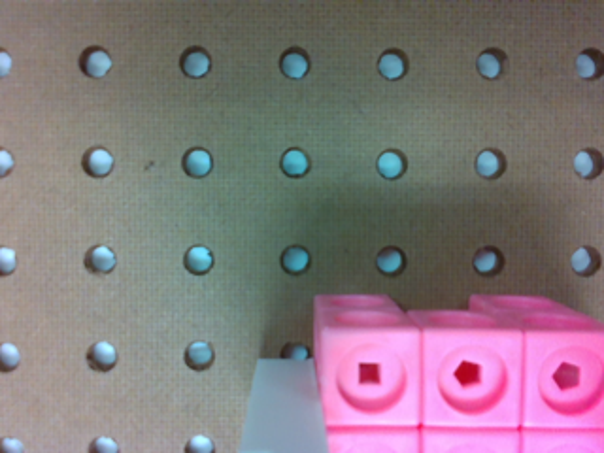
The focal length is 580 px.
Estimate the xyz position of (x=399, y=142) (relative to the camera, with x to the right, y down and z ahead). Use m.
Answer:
(0.025, -0.021, 0.148)

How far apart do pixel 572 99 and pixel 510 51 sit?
2.0 centimetres

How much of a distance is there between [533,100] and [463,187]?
1.10 inches

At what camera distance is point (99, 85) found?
0.147 meters

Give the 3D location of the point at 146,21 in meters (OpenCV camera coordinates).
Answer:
(-0.039, -0.051, 0.146)

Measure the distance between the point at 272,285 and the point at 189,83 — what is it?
2.19 inches

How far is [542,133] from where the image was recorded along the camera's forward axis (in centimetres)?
14.9

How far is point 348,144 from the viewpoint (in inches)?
5.83

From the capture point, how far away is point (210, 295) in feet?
0.492

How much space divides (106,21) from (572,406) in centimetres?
13.7

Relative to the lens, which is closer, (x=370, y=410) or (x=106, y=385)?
(x=370, y=410)

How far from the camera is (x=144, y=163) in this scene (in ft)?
0.485

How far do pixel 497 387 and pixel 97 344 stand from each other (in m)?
0.098

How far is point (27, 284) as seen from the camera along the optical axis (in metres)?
0.149

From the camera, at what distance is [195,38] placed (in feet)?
0.480

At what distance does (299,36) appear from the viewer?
5.77 inches

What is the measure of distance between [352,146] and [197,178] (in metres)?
0.040

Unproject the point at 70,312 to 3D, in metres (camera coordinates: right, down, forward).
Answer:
(-0.060, 0.022, 0.150)

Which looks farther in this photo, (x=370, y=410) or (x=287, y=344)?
(x=287, y=344)

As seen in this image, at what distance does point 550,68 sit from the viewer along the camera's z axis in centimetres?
14.8
